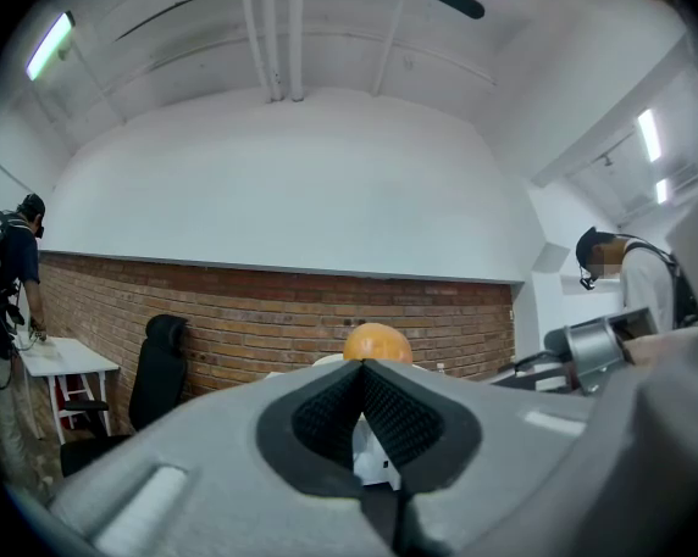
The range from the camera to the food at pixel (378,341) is one hundred sixty-seven millimetres.
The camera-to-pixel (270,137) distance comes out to nine hundred seventy-two millimetres.
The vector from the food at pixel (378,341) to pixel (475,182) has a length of one thousand four hundred sixty-nine millimetres.
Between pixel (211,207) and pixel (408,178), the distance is one thousand one hundred twenty-three millimetres.
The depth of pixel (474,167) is one thousand one hundred four millimetres.
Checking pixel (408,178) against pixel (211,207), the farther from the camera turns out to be pixel (408,178).
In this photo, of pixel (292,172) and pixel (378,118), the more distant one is pixel (378,118).
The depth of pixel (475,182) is one thousand sixty-three millimetres.
